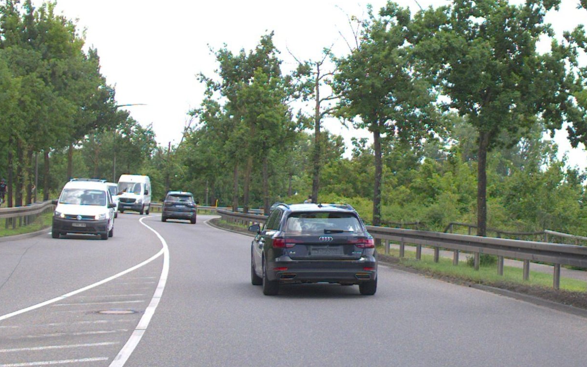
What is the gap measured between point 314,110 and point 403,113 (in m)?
25.1

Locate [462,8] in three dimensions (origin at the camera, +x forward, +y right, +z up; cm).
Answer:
(3608, 366, 376)

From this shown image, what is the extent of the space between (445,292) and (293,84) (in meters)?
45.3

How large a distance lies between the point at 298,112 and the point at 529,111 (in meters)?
36.7

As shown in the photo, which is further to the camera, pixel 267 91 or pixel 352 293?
pixel 267 91

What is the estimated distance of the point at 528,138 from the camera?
124 feet

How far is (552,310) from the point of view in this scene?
2334 cm

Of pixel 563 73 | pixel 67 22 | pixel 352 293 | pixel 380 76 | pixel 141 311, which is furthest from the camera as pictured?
pixel 67 22

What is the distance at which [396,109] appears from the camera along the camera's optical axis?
160 feet

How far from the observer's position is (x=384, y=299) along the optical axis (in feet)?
83.6

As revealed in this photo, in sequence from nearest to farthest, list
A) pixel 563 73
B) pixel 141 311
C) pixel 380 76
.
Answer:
pixel 141 311, pixel 563 73, pixel 380 76

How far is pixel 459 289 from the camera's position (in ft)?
93.4

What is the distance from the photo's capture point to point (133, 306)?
77.2ft

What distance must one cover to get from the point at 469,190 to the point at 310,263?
117 ft

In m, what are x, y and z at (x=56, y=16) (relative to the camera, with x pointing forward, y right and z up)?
(69.61, -9.90, 6.93)

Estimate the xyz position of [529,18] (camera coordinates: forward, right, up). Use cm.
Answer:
(3554, 503, 349)

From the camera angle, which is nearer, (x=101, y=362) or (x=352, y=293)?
(x=101, y=362)

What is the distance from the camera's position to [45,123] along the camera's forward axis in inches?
2817

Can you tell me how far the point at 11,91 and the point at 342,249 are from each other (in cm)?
2469

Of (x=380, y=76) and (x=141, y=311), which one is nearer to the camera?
(x=141, y=311)

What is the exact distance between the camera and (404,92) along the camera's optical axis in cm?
4862

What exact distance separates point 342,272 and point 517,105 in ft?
37.7

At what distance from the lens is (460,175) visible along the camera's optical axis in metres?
66.7
